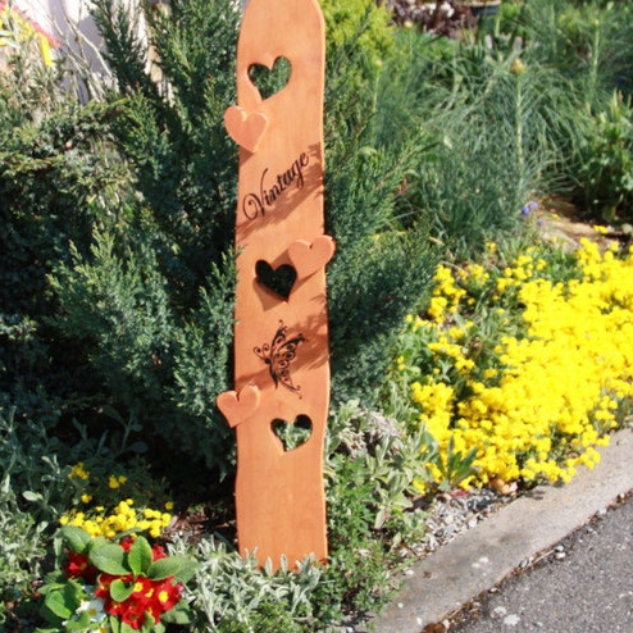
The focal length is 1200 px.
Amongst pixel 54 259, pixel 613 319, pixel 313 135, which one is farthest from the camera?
pixel 613 319

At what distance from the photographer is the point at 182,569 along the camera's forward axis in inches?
131

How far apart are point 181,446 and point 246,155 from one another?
0.99 metres

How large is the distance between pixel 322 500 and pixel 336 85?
1271 millimetres

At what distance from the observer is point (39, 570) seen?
357 cm

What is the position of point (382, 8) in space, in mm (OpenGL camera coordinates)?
(376, 1754, -6805)

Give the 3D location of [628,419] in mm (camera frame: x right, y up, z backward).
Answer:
(1204, -398, -4646)

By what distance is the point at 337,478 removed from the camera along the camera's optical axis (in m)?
3.74

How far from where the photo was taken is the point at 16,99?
4211 mm

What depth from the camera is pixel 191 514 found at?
386cm

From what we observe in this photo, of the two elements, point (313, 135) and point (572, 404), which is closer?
point (313, 135)

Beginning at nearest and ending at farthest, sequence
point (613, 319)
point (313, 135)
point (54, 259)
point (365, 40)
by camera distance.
1. point (313, 135)
2. point (54, 259)
3. point (613, 319)
4. point (365, 40)

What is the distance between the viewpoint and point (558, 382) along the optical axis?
170 inches

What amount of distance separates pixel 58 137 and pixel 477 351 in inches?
70.3

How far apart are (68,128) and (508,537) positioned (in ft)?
6.34

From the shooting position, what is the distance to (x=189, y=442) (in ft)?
11.9

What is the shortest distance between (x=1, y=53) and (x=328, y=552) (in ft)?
8.63

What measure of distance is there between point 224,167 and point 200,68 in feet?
0.99

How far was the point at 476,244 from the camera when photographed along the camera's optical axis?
18.2 ft

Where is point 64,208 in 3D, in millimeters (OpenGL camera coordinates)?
(-816, 351, -3895)

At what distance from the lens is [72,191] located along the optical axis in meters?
3.86

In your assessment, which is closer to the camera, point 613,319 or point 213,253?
point 213,253
